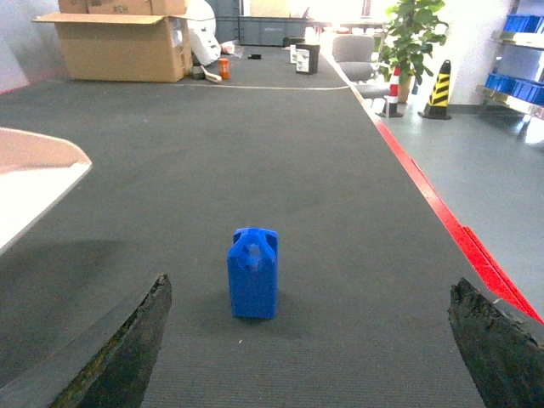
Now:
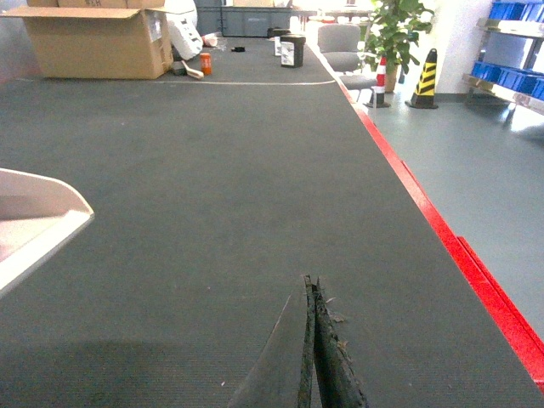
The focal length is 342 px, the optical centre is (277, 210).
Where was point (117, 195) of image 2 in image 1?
[142, 183]
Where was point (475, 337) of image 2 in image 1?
hidden
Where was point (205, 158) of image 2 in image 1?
[223, 152]
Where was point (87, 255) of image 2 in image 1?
[115, 231]
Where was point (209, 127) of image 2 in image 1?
[227, 125]
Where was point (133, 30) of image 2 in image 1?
[156, 35]
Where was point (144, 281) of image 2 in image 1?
[168, 255]
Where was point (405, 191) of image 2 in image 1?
[414, 186]
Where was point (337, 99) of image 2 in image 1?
[351, 104]
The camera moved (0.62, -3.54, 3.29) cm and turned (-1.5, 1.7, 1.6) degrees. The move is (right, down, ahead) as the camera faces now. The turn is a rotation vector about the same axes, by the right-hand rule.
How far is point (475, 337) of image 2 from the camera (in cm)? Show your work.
In image 1: hidden, so can't triangulate
Depth by eye ≈ 34.9 cm
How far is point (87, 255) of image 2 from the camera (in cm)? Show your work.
In image 1: (115, 231)
Lens distortion: small
Corrected for the turn = (115, 231) rotated by (1.5, -1.7, -1.6) degrees = (103, 227)
Parallax in y = 227 − 255 = -28 px
Pixels from centre = 227 − 210 = 17 px
Depth = (focal length × move down − pixels from centre × move ahead) ÷ parallax = (342 × (-3.54) − 17 × 3.29) ÷ (-28) = (-1210.68 − 55.93) ÷ (-28) = -1266.61 ÷ (-28) = 45.2 cm
